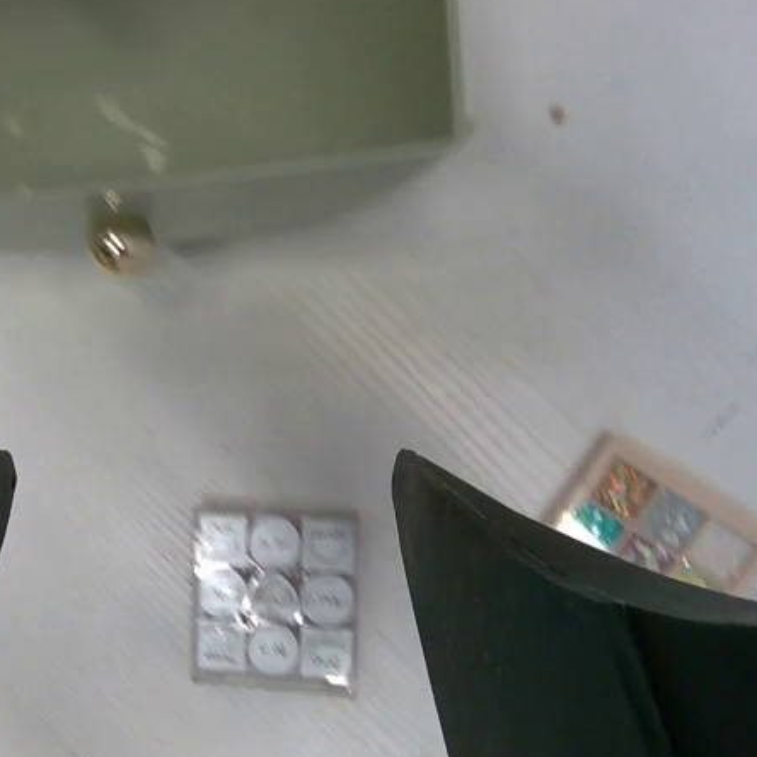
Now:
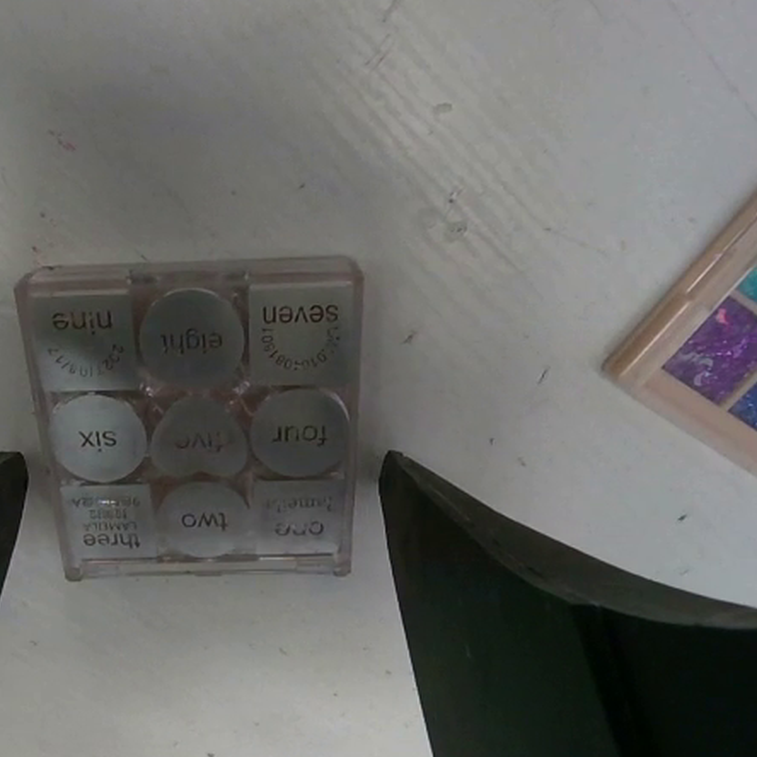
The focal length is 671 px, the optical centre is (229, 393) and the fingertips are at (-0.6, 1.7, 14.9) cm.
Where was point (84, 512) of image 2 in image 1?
[208, 637]
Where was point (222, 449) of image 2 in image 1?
[286, 606]
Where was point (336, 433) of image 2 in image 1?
[347, 602]
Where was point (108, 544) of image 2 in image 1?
[218, 660]
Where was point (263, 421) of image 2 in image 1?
[308, 591]
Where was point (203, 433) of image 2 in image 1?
[277, 595]
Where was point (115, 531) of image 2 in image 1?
[223, 651]
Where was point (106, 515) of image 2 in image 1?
[219, 641]
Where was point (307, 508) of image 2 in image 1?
[331, 647]
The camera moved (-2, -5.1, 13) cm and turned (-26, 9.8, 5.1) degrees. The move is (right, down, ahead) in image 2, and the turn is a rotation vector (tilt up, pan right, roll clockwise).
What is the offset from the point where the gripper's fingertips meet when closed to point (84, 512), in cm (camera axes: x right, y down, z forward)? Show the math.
In image 1: (208, 637)
Lens distortion: small
Corrected for the turn = (208, 637) rotated by (26, -9.8, -5.1) degrees = (102, 329)
Parallax in y = 329 - 512 = -183 px
Pixels from centre = 329 - 393 = -64 px
Depth = (focal length · move down - pixels from centre · move ahead) / parallax = (671 · (-5.1) - (-64) · 13) / (-183) = (-3422.1 - (-832)) / (-183) = -2590.1 / (-183) = 14.2 cm
Right of the camera = (x - centre x) · depth / focal length = (84 - 229) · 14.2 / 671 = -3.1 cm
Down from the camera = (y - centre y) · depth / focal length = (512 - 393) · 14.2 / 671 = 2.5 cm
Offset = (right, down, depth) - fingertips = (-3.1, 2.5, 14.2) - (-0.6, 1.7, 14.9) = (-2.5, 0.8, -0.7) cm
Would the fingertips close on that exact spot? maybe
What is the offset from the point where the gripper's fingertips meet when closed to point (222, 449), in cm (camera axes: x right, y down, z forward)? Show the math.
In image 1: (286, 606)
Lens distortion: small
Corrected for the turn = (286, 606) rotated by (26, -9.8, -5.1) degrees = (174, 293)
Parallax in y = 293 - 449 = -156 px
Pixels from centre = 293 - 393 = -100 px
Depth = (focal length · move down - pixels from centre · move ahead) / parallax = (671 · (-5.1) - (-100) · 13) / (-156) = (-3422.1 - (-1300)) / (-156) = -2122.1 / (-156) = 13.6 cm
Right of the camera = (x - centre x) · depth / focal length = (222 - 229) · 13.6 / 671 = -0.1 cm
Down from the camera = (y - centre y) · depth / focal length = (449 - 393) · 13.6 / 671 = 1.1 cm
Offset = (right, down, depth) - fingertips = (-0.1, 1.1, 13.6) - (-0.6, 1.7, 14.9) = (0.5, -0.6, -1.3) cm
Would the fingertips close on that exact spot? maybe
